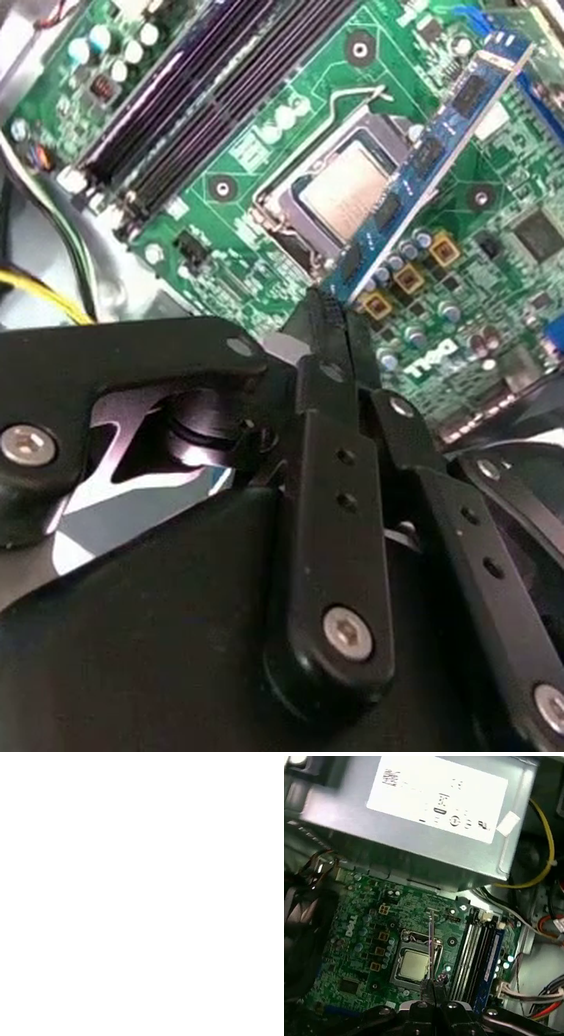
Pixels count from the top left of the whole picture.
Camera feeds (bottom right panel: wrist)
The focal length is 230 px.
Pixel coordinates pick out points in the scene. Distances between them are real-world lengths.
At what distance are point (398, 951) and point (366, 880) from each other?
9.3cm

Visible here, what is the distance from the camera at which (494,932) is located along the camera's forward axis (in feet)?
0.89

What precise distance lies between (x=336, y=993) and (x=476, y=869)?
225 mm

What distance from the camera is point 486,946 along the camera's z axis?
0.28 metres

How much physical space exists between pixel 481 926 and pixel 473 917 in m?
0.01

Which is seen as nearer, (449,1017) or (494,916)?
(449,1017)

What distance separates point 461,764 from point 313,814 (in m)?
0.10

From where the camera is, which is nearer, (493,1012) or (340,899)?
(493,1012)

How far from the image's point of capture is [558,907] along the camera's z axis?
0.984ft

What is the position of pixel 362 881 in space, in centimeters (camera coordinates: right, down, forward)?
(-7.4, -1.7, 27.6)

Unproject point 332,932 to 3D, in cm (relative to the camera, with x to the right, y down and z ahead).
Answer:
(-10.8, 4.3, 27.0)

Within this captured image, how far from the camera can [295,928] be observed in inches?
6.06

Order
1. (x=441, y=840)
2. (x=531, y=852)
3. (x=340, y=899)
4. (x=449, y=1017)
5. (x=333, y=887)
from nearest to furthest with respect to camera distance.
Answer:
1. (x=449, y=1017)
2. (x=441, y=840)
3. (x=333, y=887)
4. (x=340, y=899)
5. (x=531, y=852)

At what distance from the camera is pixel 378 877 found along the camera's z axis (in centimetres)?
28.8

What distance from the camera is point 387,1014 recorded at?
4.04 inches

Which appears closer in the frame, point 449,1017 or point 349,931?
point 449,1017

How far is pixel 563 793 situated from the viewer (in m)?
0.15

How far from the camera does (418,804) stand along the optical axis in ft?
0.46

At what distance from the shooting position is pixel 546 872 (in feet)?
0.77

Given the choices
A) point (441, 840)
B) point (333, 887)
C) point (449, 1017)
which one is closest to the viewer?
point (449, 1017)

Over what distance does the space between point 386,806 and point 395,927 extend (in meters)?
0.17

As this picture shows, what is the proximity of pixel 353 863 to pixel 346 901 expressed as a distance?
1.81 inches

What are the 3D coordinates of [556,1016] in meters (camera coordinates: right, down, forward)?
(0.178, 0.162, 0.308)
